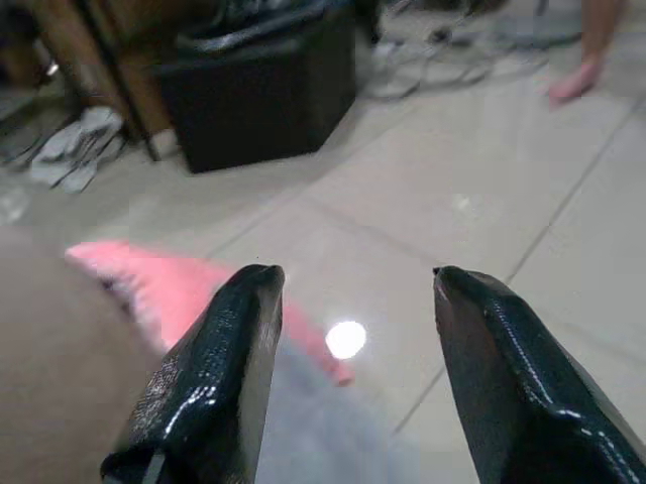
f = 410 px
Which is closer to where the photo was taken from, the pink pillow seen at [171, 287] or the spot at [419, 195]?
the pink pillow seen at [171, 287]
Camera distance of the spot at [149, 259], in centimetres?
48.2 centimetres
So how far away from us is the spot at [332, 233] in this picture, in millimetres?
907 millimetres
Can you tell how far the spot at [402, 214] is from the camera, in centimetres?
92.8 centimetres
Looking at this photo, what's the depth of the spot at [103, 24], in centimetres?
107.7 centimetres
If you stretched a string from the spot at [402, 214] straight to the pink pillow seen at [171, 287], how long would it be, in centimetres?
60.7 centimetres
